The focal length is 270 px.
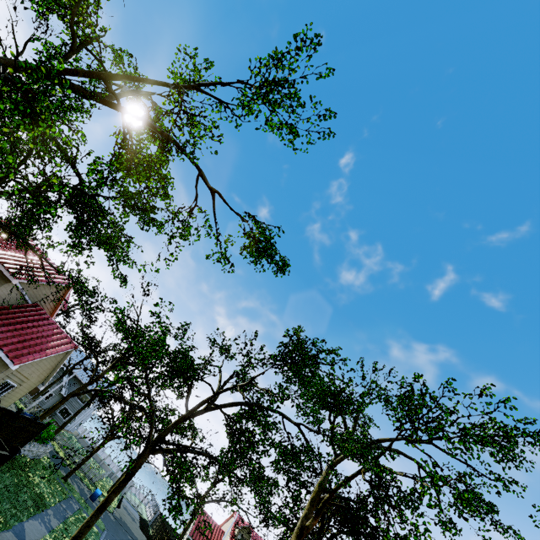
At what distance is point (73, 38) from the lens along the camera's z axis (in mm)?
16297

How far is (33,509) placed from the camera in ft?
49.1

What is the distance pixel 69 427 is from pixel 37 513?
1594 inches

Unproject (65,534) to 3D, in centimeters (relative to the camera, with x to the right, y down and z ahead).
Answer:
(-1231, 1592, 1625)

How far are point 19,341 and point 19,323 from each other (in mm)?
1919

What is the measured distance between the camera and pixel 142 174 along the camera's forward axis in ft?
57.9

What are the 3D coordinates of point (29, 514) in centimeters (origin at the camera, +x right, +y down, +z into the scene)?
(-1279, 1302, 1439)

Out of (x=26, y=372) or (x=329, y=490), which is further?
(x=329, y=490)

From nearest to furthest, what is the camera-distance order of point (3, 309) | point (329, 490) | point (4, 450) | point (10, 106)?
1. point (4, 450)
2. point (10, 106)
3. point (3, 309)
4. point (329, 490)

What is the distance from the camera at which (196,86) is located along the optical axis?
16.1 metres

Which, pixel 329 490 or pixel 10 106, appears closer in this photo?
pixel 10 106

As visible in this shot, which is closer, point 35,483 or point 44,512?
point 44,512

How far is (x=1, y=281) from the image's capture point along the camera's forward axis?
1902 centimetres

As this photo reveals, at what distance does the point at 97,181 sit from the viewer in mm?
17547

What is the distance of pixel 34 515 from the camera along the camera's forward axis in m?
14.6

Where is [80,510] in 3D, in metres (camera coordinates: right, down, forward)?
(-15.64, 19.89, 22.30)

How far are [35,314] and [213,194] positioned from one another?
676 inches

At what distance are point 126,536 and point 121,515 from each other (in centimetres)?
876

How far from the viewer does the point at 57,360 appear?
2178 cm

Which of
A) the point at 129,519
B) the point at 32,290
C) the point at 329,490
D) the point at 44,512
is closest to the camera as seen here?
the point at 44,512

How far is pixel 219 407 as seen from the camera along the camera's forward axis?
1435 cm

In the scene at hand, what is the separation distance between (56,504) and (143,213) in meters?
21.4

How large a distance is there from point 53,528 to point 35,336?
1196cm
